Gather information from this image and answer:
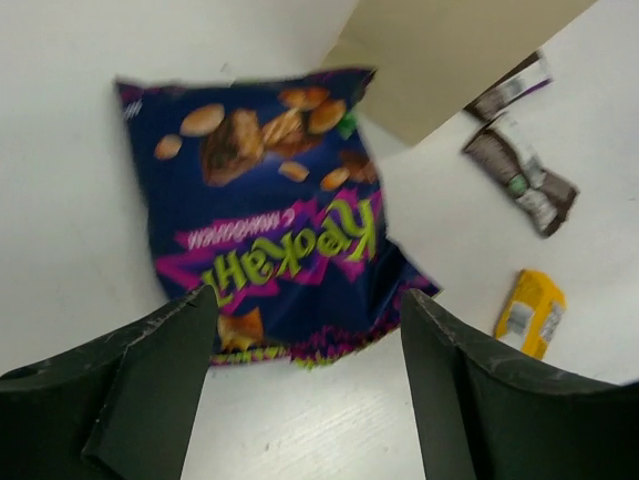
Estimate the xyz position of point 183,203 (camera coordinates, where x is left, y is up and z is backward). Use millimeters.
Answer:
(85, 23, -272)

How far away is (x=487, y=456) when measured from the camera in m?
0.070

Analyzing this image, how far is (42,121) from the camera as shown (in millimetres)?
301

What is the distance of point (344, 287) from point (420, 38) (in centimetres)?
18.2

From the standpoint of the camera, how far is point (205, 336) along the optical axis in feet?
0.461

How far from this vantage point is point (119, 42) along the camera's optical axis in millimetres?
330

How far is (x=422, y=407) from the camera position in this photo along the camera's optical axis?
11.6 cm

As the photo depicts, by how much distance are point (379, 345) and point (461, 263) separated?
0.111 m

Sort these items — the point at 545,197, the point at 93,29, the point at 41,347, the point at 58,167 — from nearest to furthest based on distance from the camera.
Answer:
the point at 41,347 → the point at 58,167 → the point at 93,29 → the point at 545,197

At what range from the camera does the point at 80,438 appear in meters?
0.069

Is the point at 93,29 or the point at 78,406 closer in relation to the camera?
the point at 78,406

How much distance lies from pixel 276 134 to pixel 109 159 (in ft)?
0.415

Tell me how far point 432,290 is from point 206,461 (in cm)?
19.2

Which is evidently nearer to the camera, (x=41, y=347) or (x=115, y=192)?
(x=41, y=347)

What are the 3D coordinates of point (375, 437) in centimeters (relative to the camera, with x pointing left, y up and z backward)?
(-4.4, -15.3, -33.3)

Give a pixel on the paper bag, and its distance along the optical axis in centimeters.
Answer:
[463, 46], 29.9 centimeters

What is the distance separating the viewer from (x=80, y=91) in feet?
1.028

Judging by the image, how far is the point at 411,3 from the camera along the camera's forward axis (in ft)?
0.922
